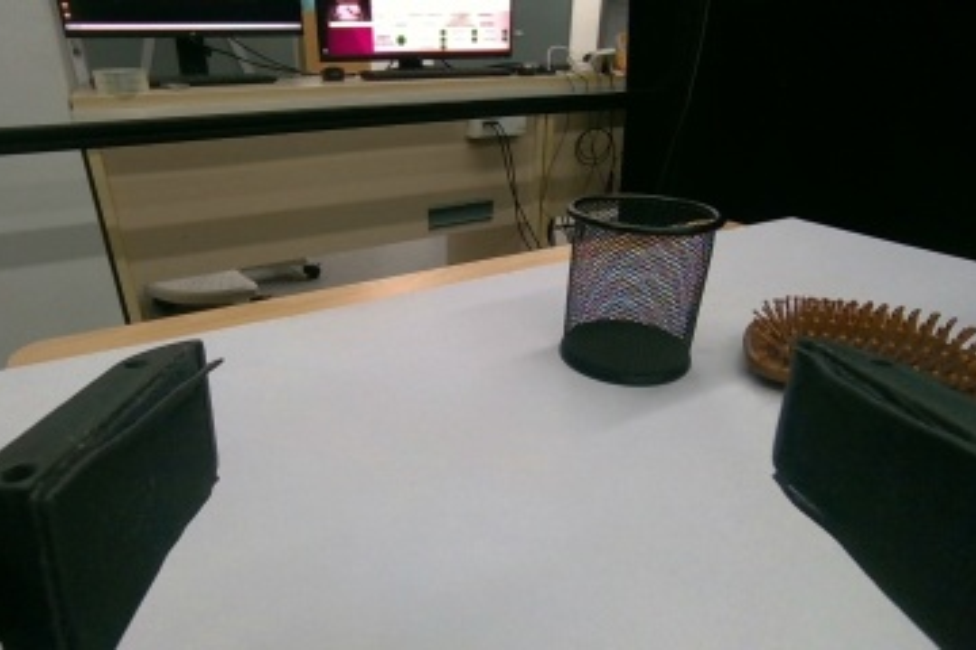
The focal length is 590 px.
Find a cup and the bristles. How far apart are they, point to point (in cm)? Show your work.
Cup: at (638, 288), depth: about 33.4 cm
Bristles: at (882, 334), depth: about 35.8 cm
Offset across the image: about 16.2 cm
Depth offset = 35.8 - 33.4 = 2.4 cm
Straight-line distance = sqrt(offset across the image^2 + depth offset^2) = sqrt(16.2^2 + 2.4^2) = 16.4 cm
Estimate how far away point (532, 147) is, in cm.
168.1
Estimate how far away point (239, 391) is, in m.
0.360
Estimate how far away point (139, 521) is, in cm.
6.9
